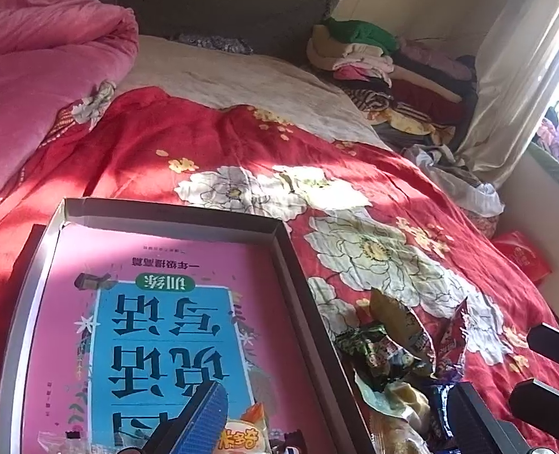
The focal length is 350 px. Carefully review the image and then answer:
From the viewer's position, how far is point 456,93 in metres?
1.736

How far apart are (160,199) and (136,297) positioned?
0.145 metres

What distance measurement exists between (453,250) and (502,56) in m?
1.753

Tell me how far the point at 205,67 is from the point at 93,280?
1048mm

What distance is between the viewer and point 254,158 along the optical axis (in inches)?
21.34

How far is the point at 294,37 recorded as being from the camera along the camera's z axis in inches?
73.63

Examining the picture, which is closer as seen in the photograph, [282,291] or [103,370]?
[103,370]

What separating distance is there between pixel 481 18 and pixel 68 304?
8.778ft

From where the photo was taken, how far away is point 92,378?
0.632 feet

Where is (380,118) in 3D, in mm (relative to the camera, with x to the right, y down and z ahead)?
(484, -561, 1654)

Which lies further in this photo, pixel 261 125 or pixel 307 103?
pixel 307 103

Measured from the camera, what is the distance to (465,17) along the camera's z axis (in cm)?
196.1

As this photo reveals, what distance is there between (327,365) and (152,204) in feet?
0.703

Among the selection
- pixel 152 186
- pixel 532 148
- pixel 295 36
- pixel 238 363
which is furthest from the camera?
pixel 295 36

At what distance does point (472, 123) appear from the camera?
1668 mm

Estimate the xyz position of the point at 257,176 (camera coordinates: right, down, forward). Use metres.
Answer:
(-0.031, -0.071, 0.487)

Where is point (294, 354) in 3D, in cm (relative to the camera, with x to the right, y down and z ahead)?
(1.0, 10.0, 26.3)

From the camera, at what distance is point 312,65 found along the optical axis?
1.871 meters

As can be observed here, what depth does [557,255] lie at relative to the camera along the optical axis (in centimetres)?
132.9

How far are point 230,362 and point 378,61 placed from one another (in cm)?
177.2

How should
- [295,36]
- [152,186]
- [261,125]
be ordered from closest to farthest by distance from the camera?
[152,186] < [261,125] < [295,36]

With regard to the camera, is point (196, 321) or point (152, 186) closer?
point (196, 321)

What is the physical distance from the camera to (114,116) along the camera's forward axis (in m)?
0.516
